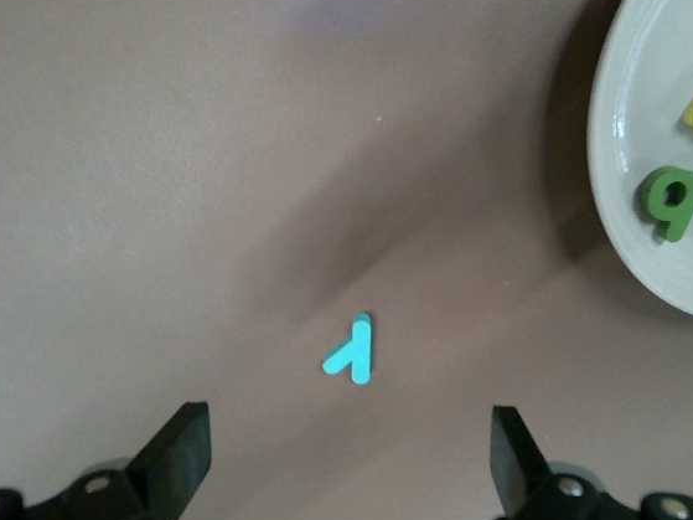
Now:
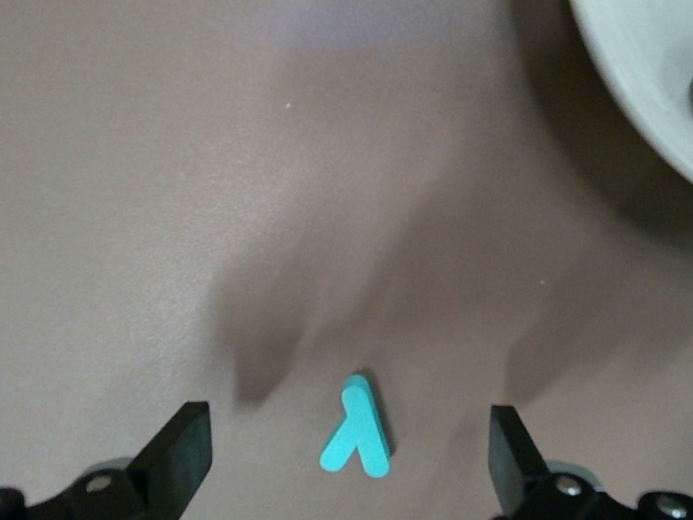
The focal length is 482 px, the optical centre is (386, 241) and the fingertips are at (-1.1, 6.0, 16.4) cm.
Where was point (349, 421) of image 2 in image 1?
[352, 344]
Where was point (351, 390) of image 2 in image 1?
[360, 323]
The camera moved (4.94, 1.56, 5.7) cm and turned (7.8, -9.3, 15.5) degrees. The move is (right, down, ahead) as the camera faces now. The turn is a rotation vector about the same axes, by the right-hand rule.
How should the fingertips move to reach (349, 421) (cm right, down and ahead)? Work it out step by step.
Match in image 1: (352, 344)
Lens distortion: small
With the camera's turn undone = (352, 344) rotated by (-7.8, 9.3, -15.5) degrees = (469, 410)
Parallax in x = 469 - 349 = 120 px
Pixels from centre = 469 - 386 = 83 px
Depth = (focal length · move right - pixels from centre · move ahead) / parallax = (482 · 4.94 - 83 · 5.7) / 120 = (2381.08 - 473.1) / 120 = 1907.98 / 120 = 15.9 cm
Right of the camera = (x - centre x) · depth / focal length = (349 - 386) · 15.9 / 482 = -1.2 cm
Down from the camera = (y - centre y) · depth / focal length = (421 - 241) · 15.9 / 482 = 5.9 cm
Offset = (right, down, depth) - fingertips = (-1.2, 5.9, 15.9) - (-1.1, 6.0, 16.4) = (-0.1, -0.1, -0.5) cm
If I closed now, would that point be between the fingertips? yes
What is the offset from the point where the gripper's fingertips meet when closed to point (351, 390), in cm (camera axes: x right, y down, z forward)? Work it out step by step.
Match in image 1: (360, 323)
Lens distortion: small
With the camera's turn undone = (360, 323) rotated by (-7.8, 9.3, -15.5) degrees = (471, 386)
Parallax in x = 471 - 351 = 120 px
Pixels from centre = 471 - 386 = 85 px
Depth = (focal length · move right - pixels from centre · move ahead) / parallax = (482 · 4.94 - 85 · 5.7) / 120 = (2381.08 - 484.5) / 120 = 1896.58 / 120 = 15.8 cm
Right of the camera = (x - centre x) · depth / focal length = (351 - 386) · 15.8 / 482 = -1.1 cm
Down from the camera = (y - centre y) · depth / focal length = (390 - 241) · 15.8 / 482 = 4.9 cm
Offset = (right, down, depth) - fingertips = (-1.1, 4.9, 15.8) - (-1.1, 6.0, 16.4) = (0.0, -1.1, -0.6) cm
If I closed now, would that point be between the fingertips? maybe
